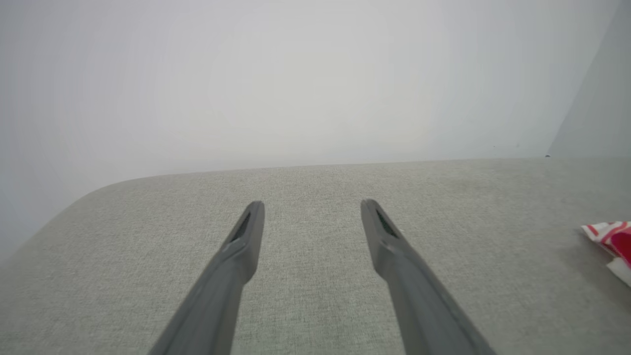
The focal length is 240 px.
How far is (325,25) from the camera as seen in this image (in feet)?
1.39

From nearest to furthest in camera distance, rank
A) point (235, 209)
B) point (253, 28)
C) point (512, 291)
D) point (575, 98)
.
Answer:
point (512, 291) < point (235, 209) < point (253, 28) < point (575, 98)

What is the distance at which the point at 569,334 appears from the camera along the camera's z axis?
0.526 ft

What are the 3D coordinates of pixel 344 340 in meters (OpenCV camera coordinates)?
(0.022, 0.119, 0.166)

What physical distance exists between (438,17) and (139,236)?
0.58 m

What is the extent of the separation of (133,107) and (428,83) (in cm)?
59.7

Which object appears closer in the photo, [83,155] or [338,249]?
[338,249]

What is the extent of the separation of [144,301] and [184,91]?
39.0 centimetres

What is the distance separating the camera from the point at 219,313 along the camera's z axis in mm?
61

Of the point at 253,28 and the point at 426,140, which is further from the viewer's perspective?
the point at 426,140

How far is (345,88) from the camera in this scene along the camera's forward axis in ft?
1.64

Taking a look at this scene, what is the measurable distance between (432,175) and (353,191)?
127mm

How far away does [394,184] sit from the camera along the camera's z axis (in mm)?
334

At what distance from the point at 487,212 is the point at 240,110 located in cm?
44.6

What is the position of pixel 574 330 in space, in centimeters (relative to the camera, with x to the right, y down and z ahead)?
(18.8, 11.7, 16.2)

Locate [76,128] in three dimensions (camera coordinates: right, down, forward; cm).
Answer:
(-47.4, -8.0, 48.0)

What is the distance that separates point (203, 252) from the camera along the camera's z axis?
0.795 feet

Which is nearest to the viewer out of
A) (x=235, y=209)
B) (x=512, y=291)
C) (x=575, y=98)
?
(x=512, y=291)

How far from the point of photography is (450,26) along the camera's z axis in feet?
1.49

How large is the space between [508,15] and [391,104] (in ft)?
0.90

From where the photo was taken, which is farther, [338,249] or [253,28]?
[253,28]

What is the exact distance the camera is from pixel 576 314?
0.17 metres

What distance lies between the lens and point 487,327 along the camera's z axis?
0.552 feet
